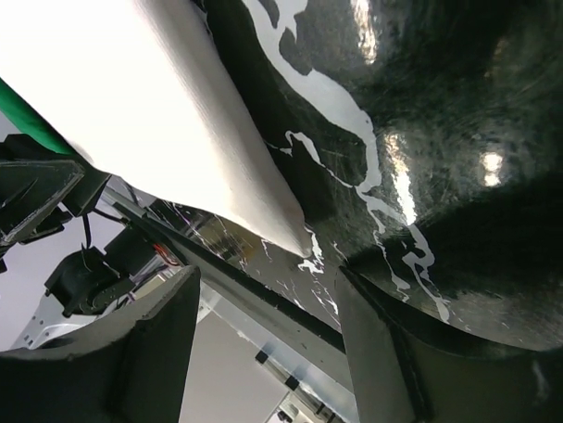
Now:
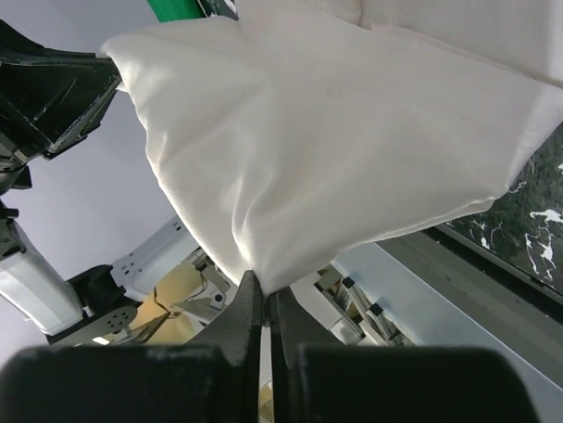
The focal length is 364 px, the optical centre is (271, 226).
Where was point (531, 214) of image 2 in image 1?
[300, 267]
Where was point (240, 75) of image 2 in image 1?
out of view
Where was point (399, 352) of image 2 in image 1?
on the gripper
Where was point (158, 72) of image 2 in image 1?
out of view
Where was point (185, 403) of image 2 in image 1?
on the gripper
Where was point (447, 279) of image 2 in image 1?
[305, 347]
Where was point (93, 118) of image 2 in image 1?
moved
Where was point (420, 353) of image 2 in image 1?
on the gripper
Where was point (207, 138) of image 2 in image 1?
out of view
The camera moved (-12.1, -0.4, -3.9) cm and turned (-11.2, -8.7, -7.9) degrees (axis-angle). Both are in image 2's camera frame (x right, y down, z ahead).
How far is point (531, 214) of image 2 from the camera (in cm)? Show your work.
Same point in image 1: (300, 267)
Lens distortion: small
Without the rotation = (300, 267) rotated by (11.2, 8.7, 7.9) degrees = (355, 203)
Shift in x = 355 - 531 = -176 px
Pixels from centre = 355 - 271 = 84 px
Depth = (focal length * move right - pixels from centre * move ahead) / shift = (364 * (-12.1) - 84 * (-3.9)) / (-176) = (-4404.4 - (-327.6)) / (-176) = -4076.8 / (-176) = 23.2 cm
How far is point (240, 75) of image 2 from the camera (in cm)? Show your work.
Same point in image 1: out of view, so can't triangulate
Depth: about 19.4 cm
